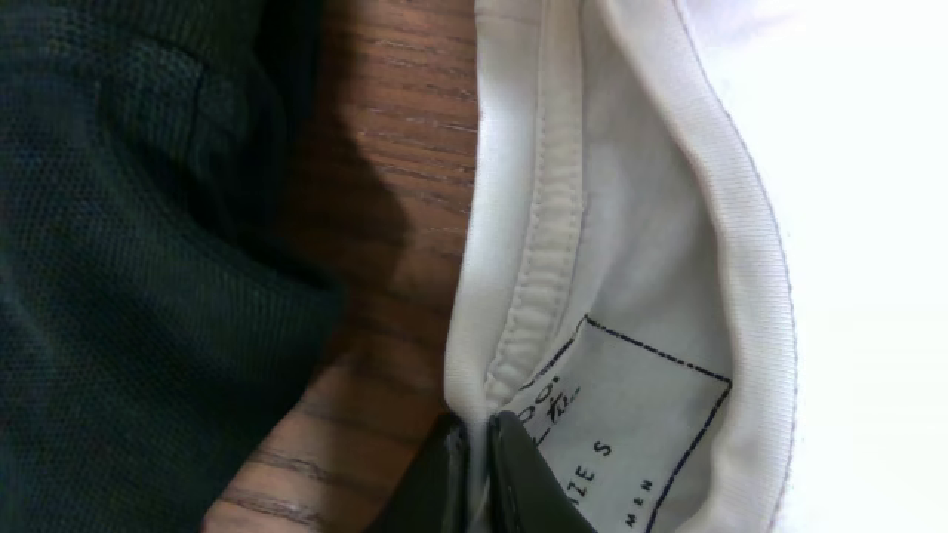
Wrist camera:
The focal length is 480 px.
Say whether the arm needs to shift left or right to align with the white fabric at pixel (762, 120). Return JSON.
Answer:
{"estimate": "right"}
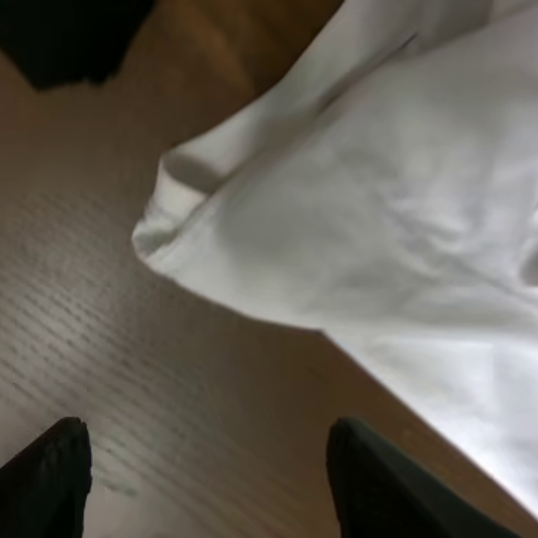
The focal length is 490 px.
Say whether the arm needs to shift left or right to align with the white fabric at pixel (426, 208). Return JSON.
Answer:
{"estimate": "right"}
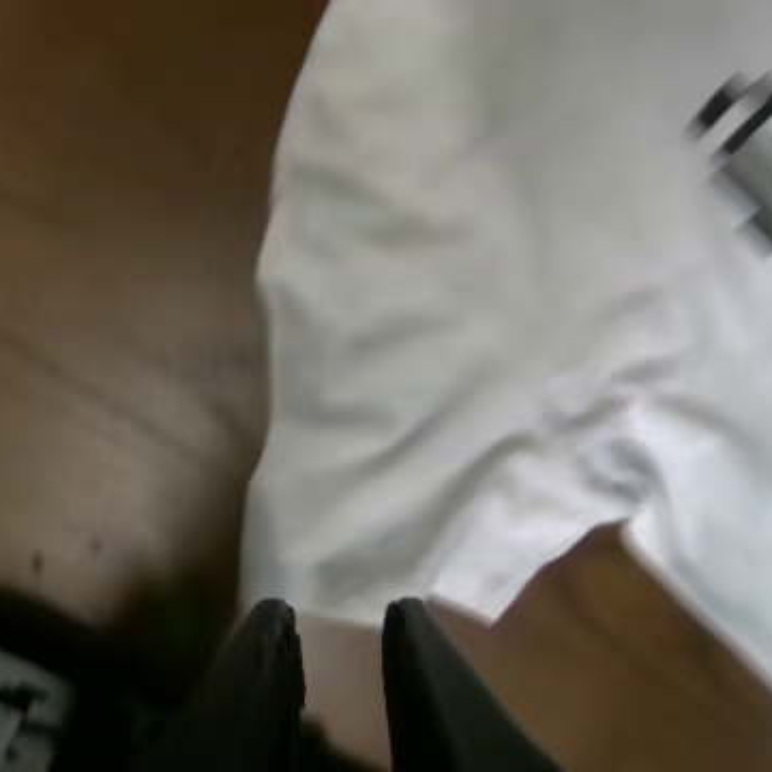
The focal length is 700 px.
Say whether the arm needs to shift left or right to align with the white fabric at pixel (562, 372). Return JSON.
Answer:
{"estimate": "right"}
